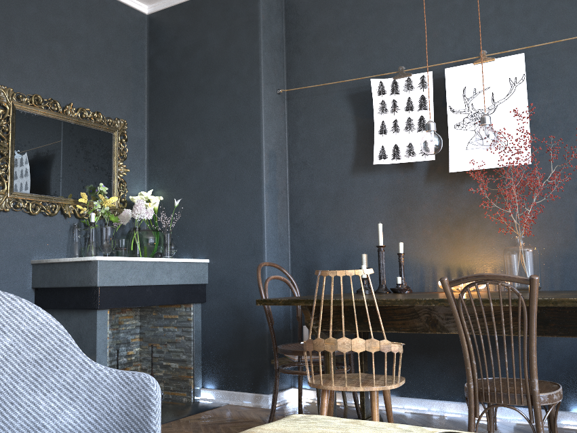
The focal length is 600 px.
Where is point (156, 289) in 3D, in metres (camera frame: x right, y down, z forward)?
(-0.84, 0.46, 3.83)

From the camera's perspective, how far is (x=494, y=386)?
2129 millimetres

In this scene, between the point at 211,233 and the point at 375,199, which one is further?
the point at 211,233

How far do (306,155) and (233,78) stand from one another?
0.76 metres

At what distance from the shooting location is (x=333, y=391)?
2726mm

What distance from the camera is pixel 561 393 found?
2.18 meters

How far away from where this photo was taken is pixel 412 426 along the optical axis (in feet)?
3.54

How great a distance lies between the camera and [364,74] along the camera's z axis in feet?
13.3

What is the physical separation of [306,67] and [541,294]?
2373 millimetres

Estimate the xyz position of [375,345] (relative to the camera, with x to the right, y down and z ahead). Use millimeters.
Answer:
(352, 525, 2455)

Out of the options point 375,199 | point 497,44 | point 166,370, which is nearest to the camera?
point 497,44

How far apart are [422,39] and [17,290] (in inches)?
117

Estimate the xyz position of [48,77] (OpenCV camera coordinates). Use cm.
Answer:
(-159, -92, 394)

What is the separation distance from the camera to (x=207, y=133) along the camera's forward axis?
4.35 metres

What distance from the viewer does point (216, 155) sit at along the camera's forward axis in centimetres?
429

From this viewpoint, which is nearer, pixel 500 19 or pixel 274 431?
pixel 274 431

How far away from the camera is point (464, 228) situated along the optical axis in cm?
362

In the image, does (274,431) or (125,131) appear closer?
(274,431)

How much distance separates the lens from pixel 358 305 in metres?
2.59

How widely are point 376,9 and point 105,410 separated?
3.30m

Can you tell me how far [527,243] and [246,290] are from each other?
179cm

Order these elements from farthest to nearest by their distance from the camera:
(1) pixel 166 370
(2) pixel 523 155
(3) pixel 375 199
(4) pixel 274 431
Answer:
(1) pixel 166 370, (3) pixel 375 199, (2) pixel 523 155, (4) pixel 274 431

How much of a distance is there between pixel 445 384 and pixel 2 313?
9.20 feet
